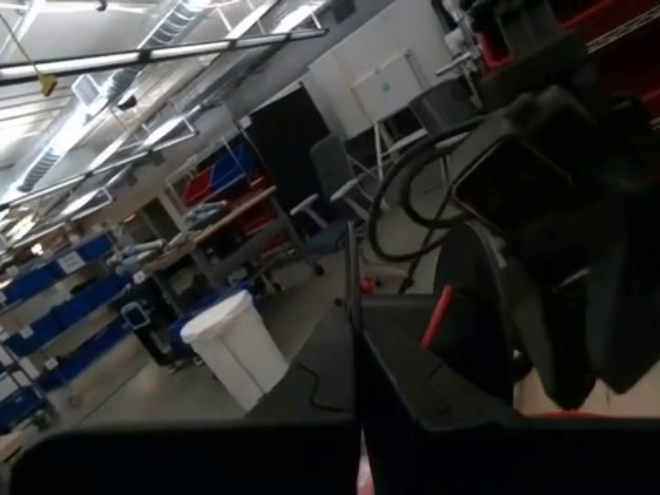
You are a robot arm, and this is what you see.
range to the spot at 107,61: 310 centimetres
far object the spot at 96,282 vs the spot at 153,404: the spot at 96,282
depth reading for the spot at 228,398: 295 centimetres
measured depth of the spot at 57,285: 483 centimetres
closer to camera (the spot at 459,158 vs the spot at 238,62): the spot at 459,158
